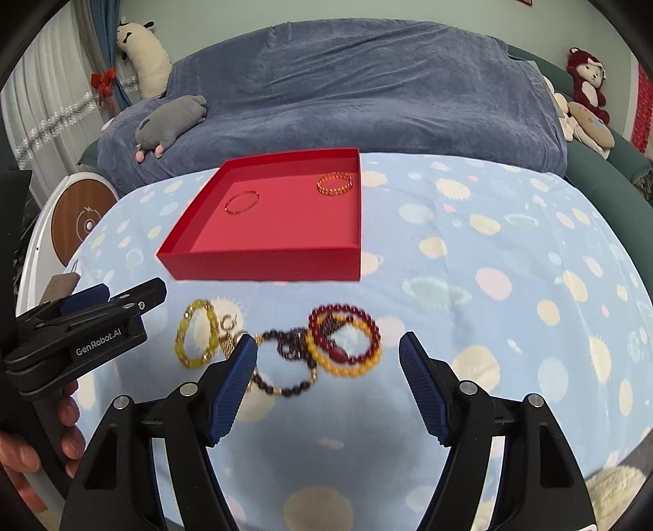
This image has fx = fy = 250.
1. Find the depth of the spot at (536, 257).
10.1in
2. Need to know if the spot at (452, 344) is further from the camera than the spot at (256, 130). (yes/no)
no
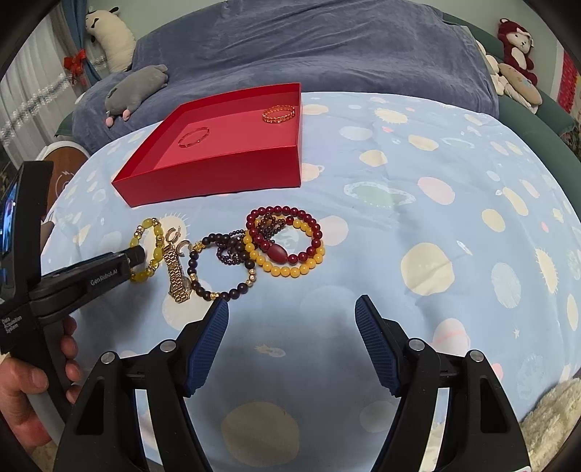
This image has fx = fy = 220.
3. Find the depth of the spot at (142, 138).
16.1in
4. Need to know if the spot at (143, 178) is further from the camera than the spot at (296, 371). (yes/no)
yes
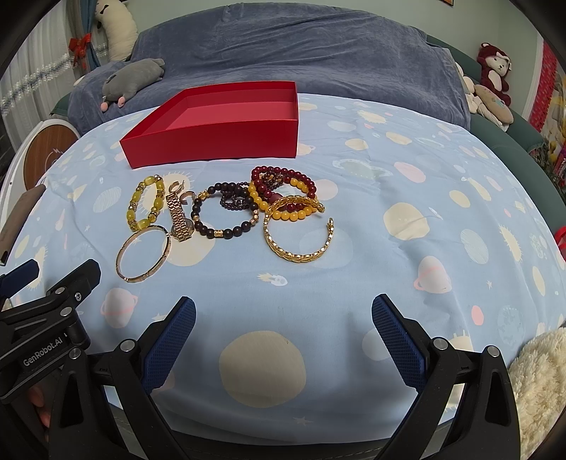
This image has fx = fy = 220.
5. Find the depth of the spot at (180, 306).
3.8in
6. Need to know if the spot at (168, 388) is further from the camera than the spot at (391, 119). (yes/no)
no
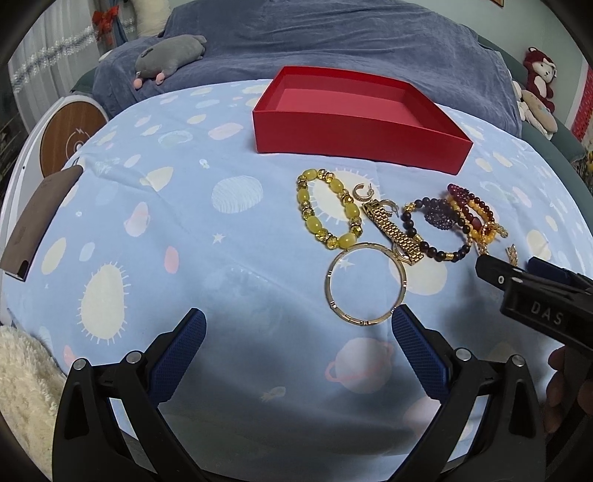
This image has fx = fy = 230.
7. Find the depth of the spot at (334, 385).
4.2in
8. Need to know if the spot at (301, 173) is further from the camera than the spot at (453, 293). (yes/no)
yes
